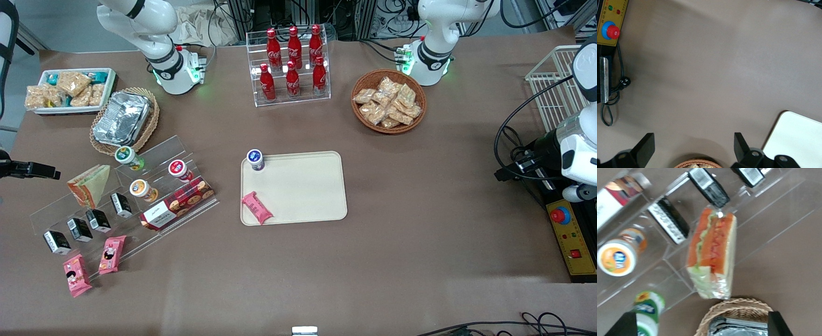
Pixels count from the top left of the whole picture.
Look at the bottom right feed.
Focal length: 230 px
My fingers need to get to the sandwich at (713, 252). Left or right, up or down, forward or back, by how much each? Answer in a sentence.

Move the gripper 0.1 inches to the right, 0.8 inches up and 4.6 inches forward.

